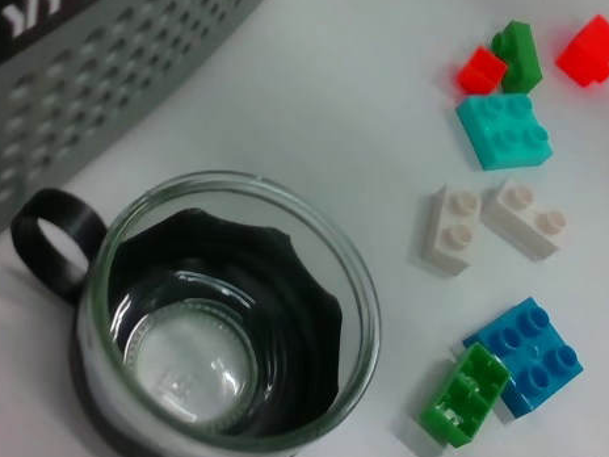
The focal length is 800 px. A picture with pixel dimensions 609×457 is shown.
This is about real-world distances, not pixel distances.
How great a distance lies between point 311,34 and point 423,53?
5.3cm

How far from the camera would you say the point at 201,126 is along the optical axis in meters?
0.283

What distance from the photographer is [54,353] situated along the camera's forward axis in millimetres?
227

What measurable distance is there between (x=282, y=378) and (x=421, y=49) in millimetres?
174

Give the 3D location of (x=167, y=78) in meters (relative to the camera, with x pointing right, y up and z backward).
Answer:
(-0.044, 0.048, -0.256)

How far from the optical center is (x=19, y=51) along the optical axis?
0.521 feet

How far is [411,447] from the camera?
0.256m

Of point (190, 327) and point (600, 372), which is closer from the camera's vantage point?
point (190, 327)

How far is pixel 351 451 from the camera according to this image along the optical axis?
0.247m

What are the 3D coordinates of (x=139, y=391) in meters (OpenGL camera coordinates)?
(-0.037, -0.037, -0.183)

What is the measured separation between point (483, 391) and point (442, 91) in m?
0.135

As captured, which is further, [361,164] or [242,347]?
[361,164]

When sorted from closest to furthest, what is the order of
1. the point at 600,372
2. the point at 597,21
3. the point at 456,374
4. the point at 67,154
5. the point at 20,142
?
the point at 20,142
the point at 67,154
the point at 456,374
the point at 600,372
the point at 597,21

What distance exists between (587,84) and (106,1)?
10.66 inches

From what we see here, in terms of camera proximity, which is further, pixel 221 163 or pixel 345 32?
pixel 345 32

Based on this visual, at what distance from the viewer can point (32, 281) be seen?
0.768 feet

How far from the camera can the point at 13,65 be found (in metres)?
0.161

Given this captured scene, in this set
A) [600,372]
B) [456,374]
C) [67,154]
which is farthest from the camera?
[600,372]

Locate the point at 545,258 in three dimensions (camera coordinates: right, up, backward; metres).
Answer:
(0.095, -0.012, -0.318)

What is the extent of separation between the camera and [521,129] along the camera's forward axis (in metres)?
0.336

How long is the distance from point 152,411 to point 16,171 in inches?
2.75

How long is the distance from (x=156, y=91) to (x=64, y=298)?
7.2 centimetres

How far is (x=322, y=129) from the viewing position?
1.001 feet
